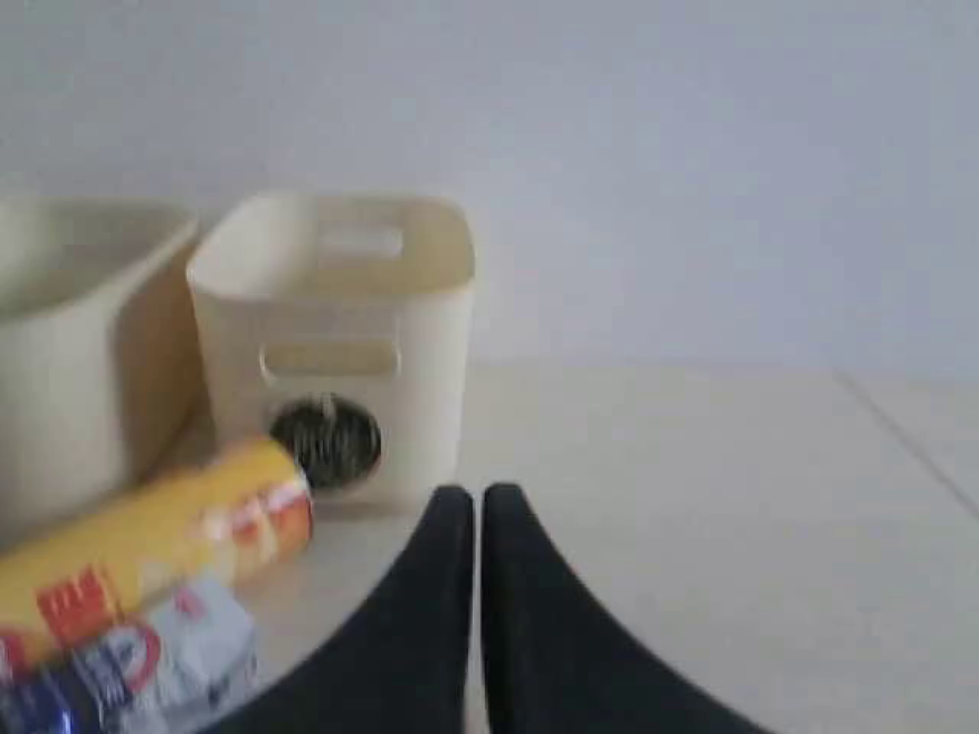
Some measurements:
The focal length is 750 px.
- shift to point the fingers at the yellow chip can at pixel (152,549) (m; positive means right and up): [-0.155, -0.149]
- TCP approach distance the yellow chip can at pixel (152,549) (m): 0.202
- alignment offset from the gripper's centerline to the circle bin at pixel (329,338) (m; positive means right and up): [-0.086, -0.080]
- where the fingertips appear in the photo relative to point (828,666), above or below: above
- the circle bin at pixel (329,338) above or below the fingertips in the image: above
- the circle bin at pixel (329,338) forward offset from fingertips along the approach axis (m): 0.301
